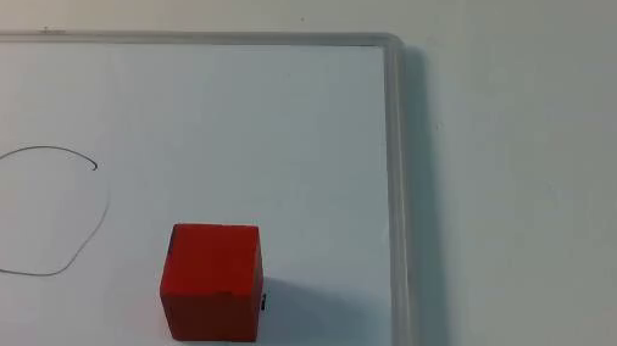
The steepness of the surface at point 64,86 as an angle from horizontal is 0°.
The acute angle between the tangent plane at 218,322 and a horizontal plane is 86°.
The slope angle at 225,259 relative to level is 1°.
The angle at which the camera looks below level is 44°.
